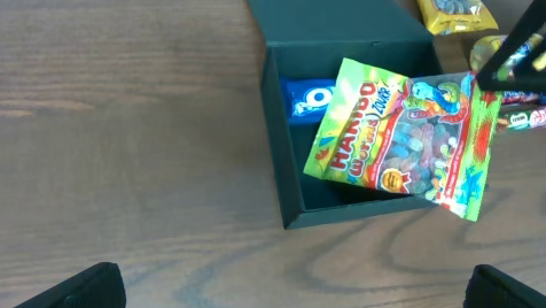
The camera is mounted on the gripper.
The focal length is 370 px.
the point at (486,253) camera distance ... 42 cm
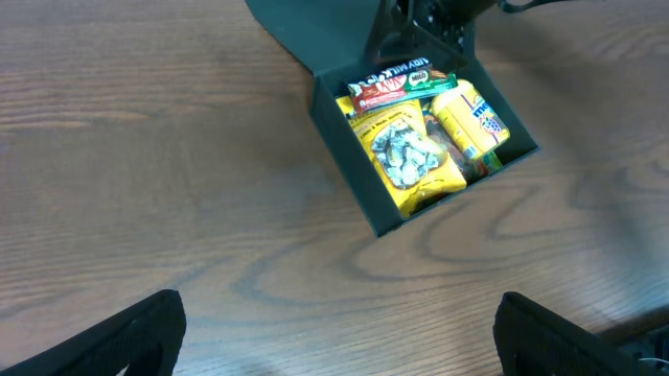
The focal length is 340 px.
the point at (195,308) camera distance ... 35 cm
